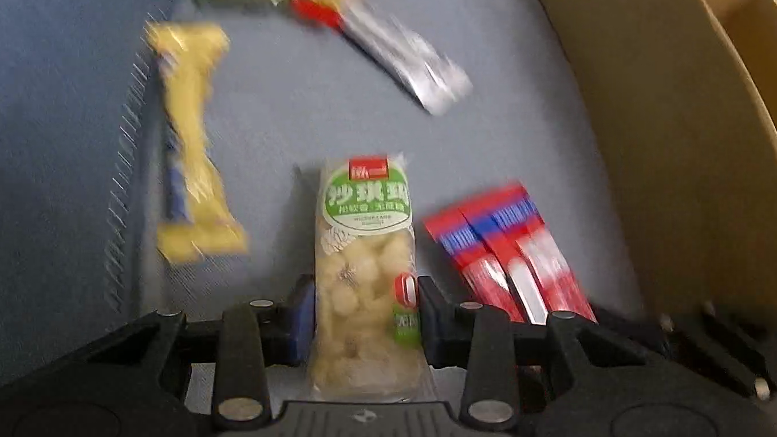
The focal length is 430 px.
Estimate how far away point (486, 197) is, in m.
0.21
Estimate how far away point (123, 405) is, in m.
0.06
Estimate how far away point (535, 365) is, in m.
0.09
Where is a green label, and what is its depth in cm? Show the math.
Pixel: (359, 207)
Endpoints: (322, 201), (409, 195)
Size in the image = sqrt((409 - 322)**2 + (201 - 195)**2) = 87 px
Actual size ~ 3.0 cm
Depth = focal length * actual size / size in the image = 430 * 3.0 / 87 = 14.8 cm
